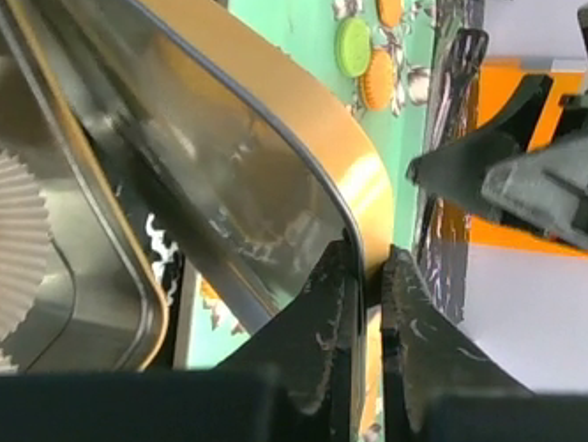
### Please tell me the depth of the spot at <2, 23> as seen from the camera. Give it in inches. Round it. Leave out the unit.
9

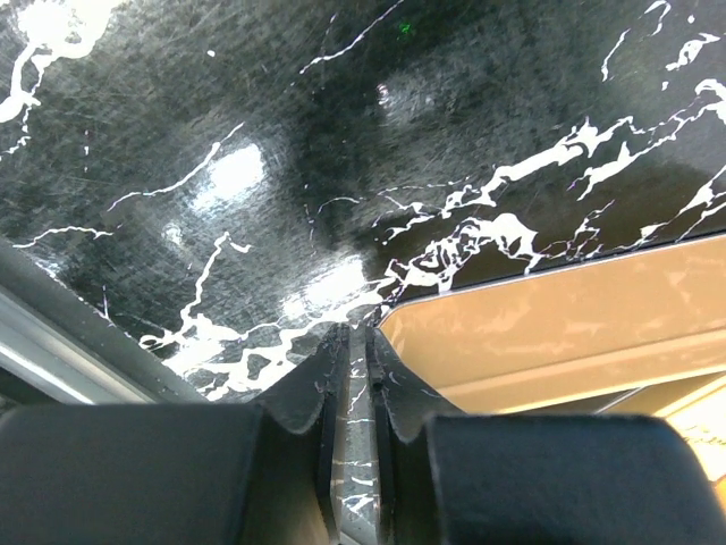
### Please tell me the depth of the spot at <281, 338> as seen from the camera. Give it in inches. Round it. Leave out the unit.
7

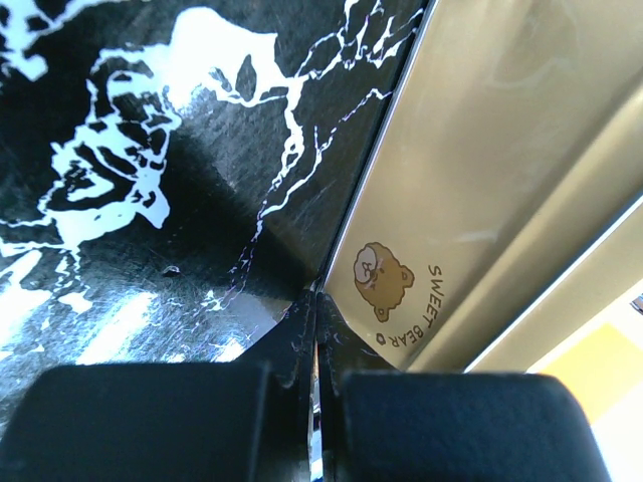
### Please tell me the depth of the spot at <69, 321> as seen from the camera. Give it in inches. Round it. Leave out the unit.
3

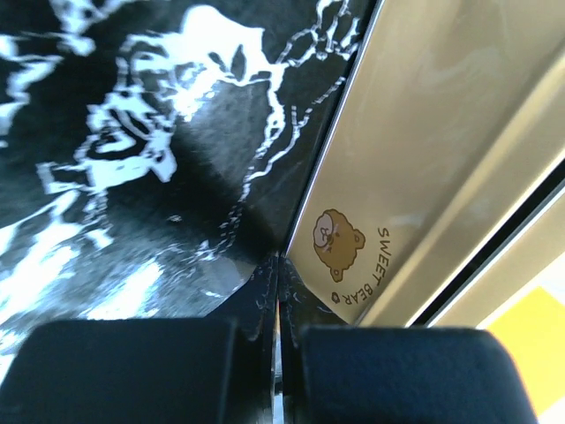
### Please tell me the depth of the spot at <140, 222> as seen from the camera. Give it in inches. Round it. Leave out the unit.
4

